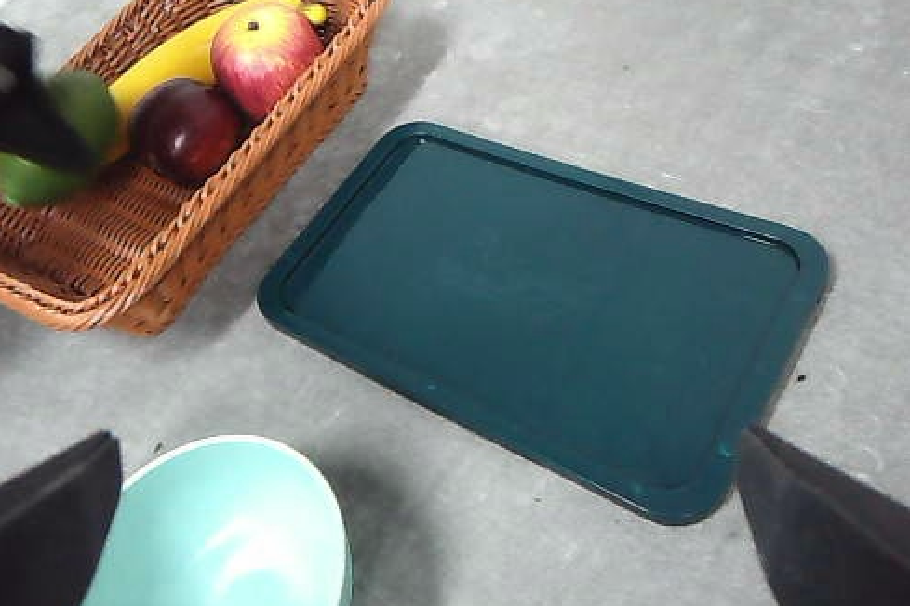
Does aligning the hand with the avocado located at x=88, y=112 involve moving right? no
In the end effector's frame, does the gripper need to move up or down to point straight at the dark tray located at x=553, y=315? down
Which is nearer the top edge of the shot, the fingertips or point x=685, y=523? the fingertips
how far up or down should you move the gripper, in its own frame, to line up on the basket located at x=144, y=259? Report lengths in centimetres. down: 8.4cm
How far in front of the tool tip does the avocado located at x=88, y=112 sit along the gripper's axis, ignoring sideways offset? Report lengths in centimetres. 37.2cm
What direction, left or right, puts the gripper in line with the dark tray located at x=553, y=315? right
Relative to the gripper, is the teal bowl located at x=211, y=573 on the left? yes
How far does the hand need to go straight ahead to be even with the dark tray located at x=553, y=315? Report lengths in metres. 0.275m
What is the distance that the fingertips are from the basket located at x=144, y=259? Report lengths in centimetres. 33.5cm
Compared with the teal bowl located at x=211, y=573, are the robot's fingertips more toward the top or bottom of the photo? top
